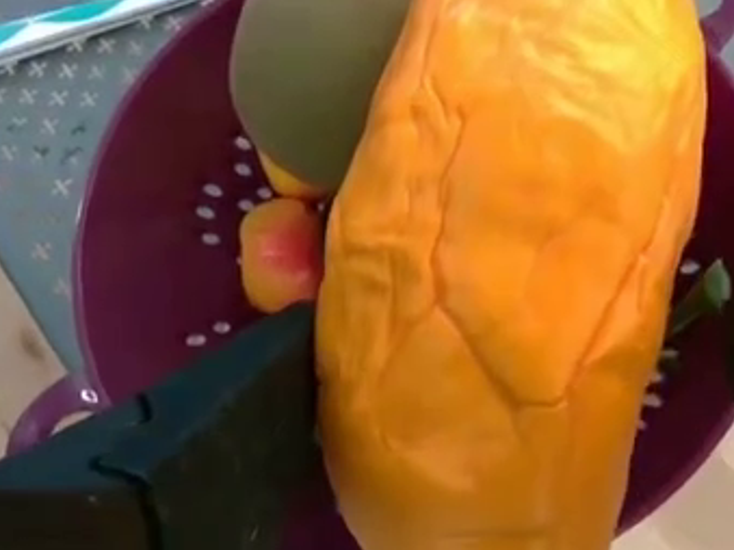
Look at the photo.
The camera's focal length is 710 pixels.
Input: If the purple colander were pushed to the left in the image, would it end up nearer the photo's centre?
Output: no
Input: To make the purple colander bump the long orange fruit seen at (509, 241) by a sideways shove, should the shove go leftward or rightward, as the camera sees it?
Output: rightward
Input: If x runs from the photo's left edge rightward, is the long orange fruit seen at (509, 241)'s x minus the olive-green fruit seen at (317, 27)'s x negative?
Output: no
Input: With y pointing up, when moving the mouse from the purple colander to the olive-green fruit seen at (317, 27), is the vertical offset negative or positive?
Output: positive
